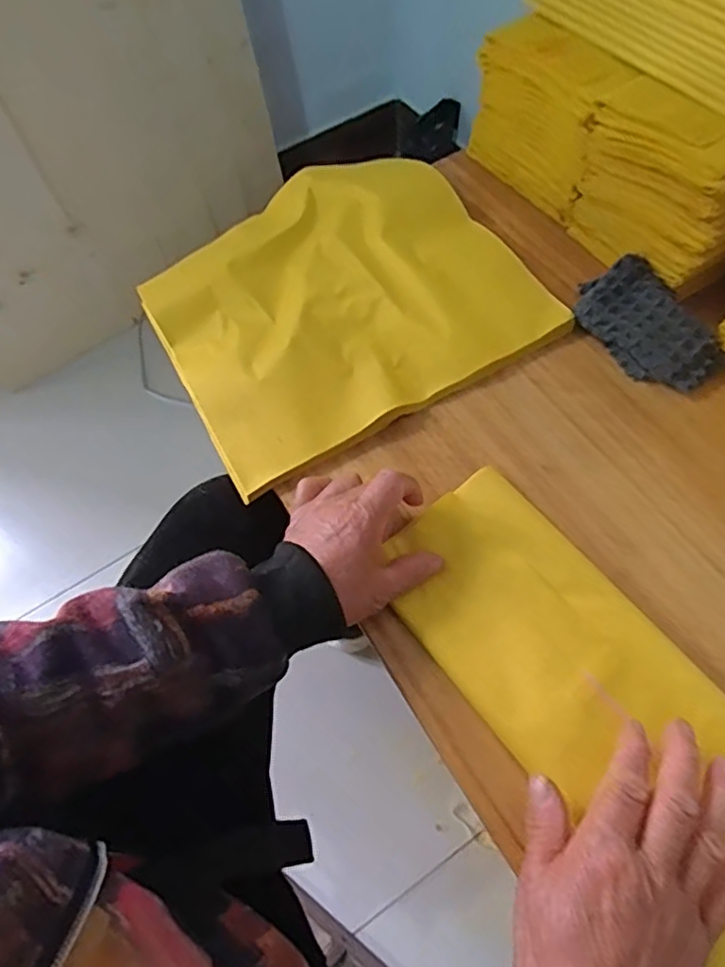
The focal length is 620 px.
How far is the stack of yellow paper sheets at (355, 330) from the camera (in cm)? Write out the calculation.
Endpoints: (193, 407), (502, 242)
Actual size ≈ 29.9 cm
Size in the image = √((502 - 193)² + (407 - 242)²) = 350 px
Distance = focal length × actual size / size in the image = 620 × 29.9 / 350 = 53.0 cm
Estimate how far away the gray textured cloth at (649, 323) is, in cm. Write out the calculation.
Endpoints: (597, 277), (700, 387)
Actual size ≈ 11.7 cm
Size in the image = √((700 - 597)² + (387 - 277)²) = 151 px
Distance = focal length × actual size / size in the image = 620 × 11.7 / 151 = 48.0 cm
